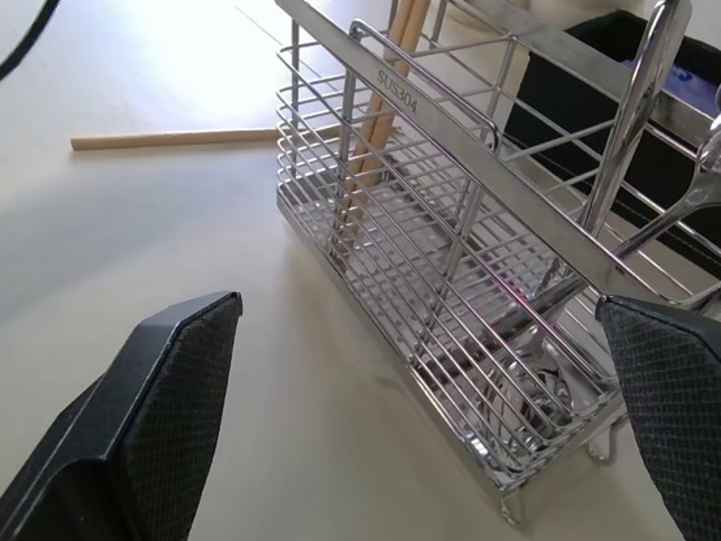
What's the distance to the surface at <408, 16> from the camera position?
1. 255mm 2. 120mm 3. 26mm 4. 56mm

1

Tell me the distance from the viewpoint to the surface at <237, 209>.
1. 330mm 2. 985mm 3. 1701mm 4. 570mm

1

Does the surface at <344, 222> fall at a range of less than 100mm from the camera?
1. No 2. Yes

1

The surface at <104, 385> is how far from the surface at <408, 16>?
1. 133mm 2. 448mm 3. 72mm 4. 244mm

4

What distance separates the surface at <458, 442> from the camera?
1. 115mm 2. 234mm 3. 477mm

2

